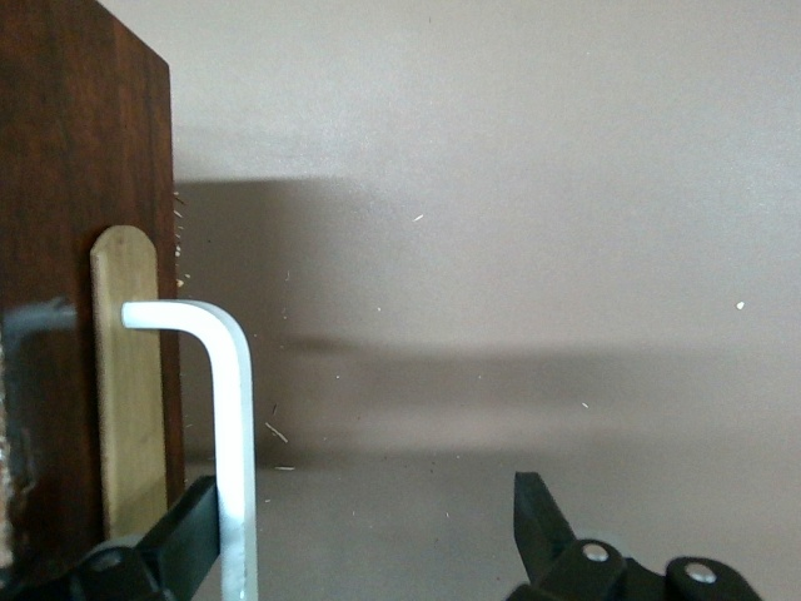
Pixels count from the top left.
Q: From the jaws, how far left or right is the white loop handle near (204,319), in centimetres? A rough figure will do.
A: left: 4 centimetres
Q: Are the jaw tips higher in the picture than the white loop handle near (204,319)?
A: no
